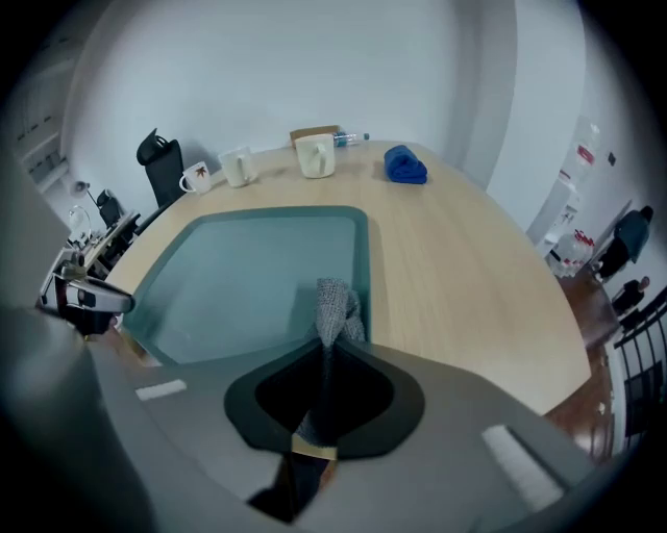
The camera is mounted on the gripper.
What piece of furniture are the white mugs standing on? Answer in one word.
Table

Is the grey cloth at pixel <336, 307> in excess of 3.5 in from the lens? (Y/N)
Y.

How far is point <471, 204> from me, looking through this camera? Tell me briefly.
9.3 in from the camera.

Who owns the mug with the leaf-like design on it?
The photo can't show who owns that mug.

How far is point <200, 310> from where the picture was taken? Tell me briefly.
Somewhere near 5.6 in.

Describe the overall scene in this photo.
A gripper holds a grey cloth near a teal tray on a light wooden table. Three white mugs, a plastic bottle and a rolled blue cloth sit toward the far side of the table. The room has white walls, with an office chair and a cluttered desk to the left and people in the background to the right.

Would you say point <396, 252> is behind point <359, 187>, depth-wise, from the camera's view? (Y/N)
N.

